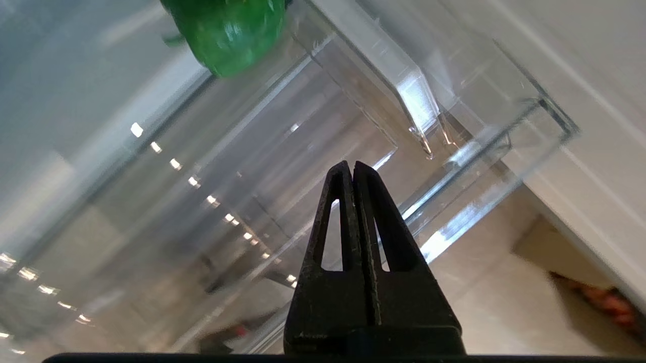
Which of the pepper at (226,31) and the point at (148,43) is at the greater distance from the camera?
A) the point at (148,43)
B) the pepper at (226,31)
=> A
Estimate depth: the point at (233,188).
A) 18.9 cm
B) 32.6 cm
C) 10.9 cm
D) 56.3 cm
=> B
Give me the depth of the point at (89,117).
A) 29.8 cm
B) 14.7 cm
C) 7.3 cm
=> A
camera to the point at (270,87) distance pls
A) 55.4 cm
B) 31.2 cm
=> B
